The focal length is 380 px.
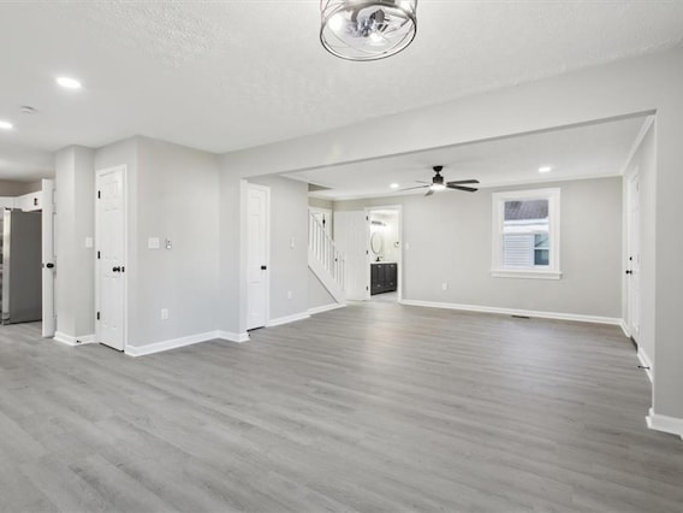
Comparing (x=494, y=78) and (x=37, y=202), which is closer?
(x=494, y=78)

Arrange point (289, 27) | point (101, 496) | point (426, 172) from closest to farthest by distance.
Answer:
point (101, 496) < point (289, 27) < point (426, 172)

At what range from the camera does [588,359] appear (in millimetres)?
4355

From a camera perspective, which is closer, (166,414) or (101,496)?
(101,496)

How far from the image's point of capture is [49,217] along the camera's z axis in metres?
5.05

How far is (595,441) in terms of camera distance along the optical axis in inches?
98.8

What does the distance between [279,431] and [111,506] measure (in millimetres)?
1039

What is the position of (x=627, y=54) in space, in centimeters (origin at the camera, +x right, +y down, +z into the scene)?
(191, -135, 260)

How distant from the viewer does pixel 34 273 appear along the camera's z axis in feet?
19.8

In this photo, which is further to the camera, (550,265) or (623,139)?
(550,265)

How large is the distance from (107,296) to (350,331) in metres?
3.32

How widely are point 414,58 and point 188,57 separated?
5.10 feet

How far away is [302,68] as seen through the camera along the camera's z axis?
2.75 meters

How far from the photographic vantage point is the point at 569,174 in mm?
6380

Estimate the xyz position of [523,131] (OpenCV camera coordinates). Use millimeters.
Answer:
(1433, -982, 3034)

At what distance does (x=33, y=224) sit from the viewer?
5.99 m

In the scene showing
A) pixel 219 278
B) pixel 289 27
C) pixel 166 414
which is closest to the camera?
pixel 289 27

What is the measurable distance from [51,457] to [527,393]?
3.52m

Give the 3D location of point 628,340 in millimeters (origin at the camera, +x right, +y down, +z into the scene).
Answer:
(3882, 1134, 5271)

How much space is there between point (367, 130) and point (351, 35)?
6.80ft

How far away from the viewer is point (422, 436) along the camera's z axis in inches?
99.3

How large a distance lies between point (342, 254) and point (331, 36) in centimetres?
685

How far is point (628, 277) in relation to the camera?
18.7 feet
